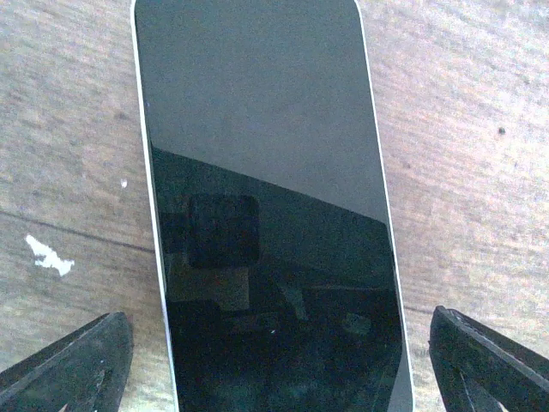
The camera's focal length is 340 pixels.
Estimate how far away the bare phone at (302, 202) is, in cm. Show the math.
Actual size ≈ 7.0 cm
Endpoints: (153, 218), (386, 194)
Size in the image = √((386 − 153)² + (218 − 194)²) = 234 px
Depth = focal length × actual size / size in the image = 340 × 7.0 / 234 = 10.2 cm
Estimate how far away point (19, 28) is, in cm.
9.6
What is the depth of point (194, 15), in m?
0.10
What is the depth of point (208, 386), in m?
0.09
